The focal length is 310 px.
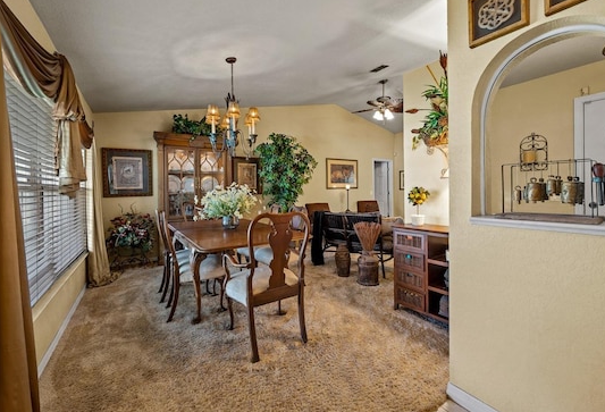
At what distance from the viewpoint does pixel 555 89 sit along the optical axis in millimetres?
3199

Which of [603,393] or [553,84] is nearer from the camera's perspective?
[603,393]

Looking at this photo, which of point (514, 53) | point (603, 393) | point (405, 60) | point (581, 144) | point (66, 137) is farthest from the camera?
point (405, 60)

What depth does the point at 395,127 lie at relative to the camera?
7.43m

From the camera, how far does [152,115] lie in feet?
16.4

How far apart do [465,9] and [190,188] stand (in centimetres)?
450

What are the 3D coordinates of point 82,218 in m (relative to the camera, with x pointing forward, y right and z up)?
(3.85, -2.65, -0.14)

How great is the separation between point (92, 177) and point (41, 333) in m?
2.33

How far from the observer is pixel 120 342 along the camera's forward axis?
8.17ft

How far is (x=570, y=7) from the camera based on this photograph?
1217 mm

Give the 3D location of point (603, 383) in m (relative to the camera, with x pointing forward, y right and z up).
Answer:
(1.22, 1.19, -0.70)

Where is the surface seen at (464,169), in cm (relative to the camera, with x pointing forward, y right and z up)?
(165, 88, 20)

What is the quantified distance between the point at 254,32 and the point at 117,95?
89.5 inches

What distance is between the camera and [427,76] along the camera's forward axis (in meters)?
3.80

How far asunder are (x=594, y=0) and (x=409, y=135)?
9.49ft

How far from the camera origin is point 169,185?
16.1ft

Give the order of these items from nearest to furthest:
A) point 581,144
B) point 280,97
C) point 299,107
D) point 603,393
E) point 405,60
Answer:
1. point 603,393
2. point 581,144
3. point 405,60
4. point 280,97
5. point 299,107

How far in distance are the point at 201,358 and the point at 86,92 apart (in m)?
3.36

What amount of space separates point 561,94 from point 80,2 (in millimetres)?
4331

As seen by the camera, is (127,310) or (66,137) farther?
(127,310)

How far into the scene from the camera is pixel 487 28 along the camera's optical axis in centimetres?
150

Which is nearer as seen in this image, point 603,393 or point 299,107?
point 603,393

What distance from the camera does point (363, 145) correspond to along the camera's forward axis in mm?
7250
